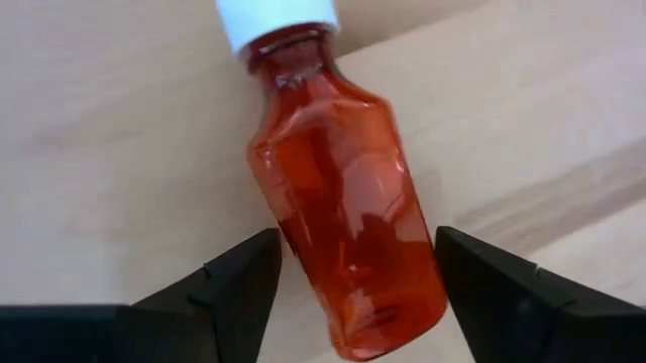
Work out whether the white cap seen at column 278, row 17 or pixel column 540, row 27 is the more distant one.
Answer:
Pixel column 540, row 27
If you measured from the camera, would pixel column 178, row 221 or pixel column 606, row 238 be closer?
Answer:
Pixel column 178, row 221
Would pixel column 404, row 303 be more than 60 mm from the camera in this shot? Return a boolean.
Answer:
True
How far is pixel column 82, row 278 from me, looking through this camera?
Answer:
110 mm
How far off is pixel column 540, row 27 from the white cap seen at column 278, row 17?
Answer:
106 mm
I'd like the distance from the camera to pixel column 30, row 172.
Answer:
105 mm
